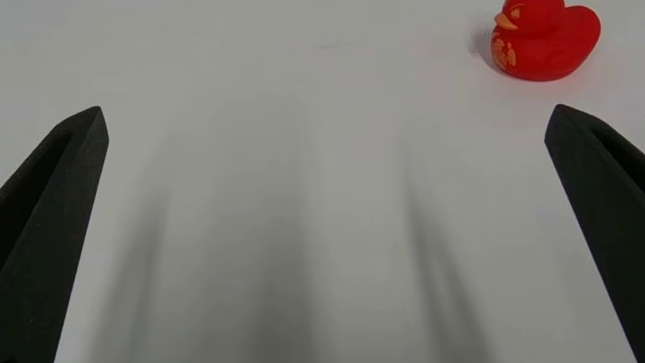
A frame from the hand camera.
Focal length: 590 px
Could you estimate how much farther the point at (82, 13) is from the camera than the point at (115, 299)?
The point at (82, 13) is 15.0 centimeters farther back.
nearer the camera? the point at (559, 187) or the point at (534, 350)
Should be the point at (534, 350).
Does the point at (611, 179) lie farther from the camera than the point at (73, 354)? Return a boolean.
false
